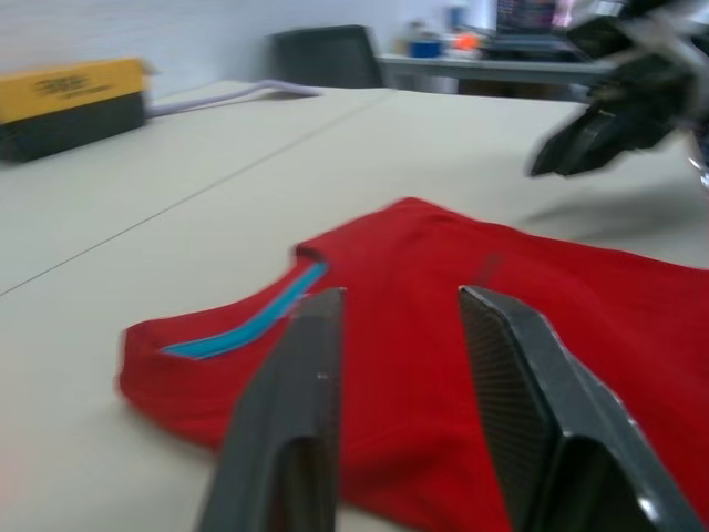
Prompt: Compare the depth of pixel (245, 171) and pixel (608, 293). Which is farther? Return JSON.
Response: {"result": "pixel (245, 171)"}

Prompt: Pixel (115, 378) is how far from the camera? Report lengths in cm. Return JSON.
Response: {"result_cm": 18.5}

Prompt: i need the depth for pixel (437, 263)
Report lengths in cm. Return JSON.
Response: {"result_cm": 24.8}

